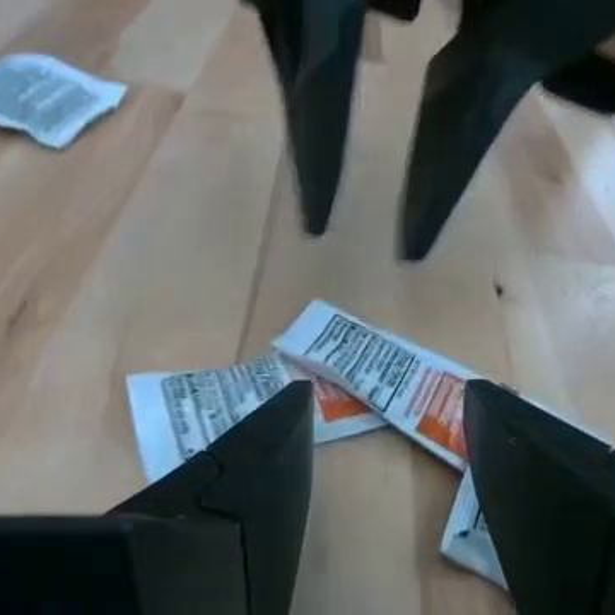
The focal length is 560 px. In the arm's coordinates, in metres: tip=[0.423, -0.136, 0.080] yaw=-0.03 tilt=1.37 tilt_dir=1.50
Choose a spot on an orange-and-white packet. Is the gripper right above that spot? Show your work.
Orange-and-white packet: at (385, 369)
Where the gripper would land: (367, 481)
Offset right in the picture ~ 0.004 m
Offset up in the picture ~ 0.029 m
Picture right, in the arm's axes = (cos(yaw), sin(yaw)) = (cos(-0.03), sin(-0.03)) = (1.000, -0.030)
Picture up, in the arm's axes = (-sin(yaw), cos(yaw)) = (0.030, 1.000)
Move = offset right * picture right + offset up * picture up = 0.004 * (1.000, -0.030) + 0.029 * (0.030, 1.000) = (0.005, 0.029) m
Goal = tip + move = (0.423, -0.136) + (0.005, 0.029) = (0.428, -0.107) m
Distance to move = sqrt(0.005**2 + 0.029**2) = 0.029 m
Lined up (within 0.02 m)? 0.029 >= 0.02, so no
